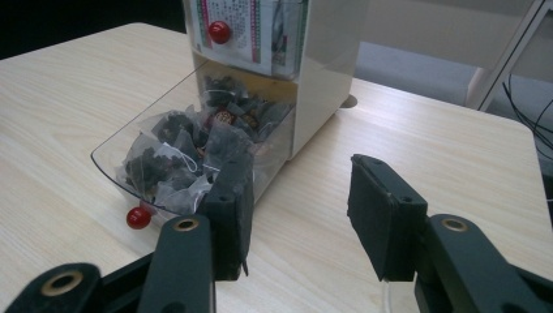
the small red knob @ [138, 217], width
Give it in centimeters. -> Somewhere near 1.6 centimeters.
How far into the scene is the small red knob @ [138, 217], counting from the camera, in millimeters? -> 213 millimeters or so.
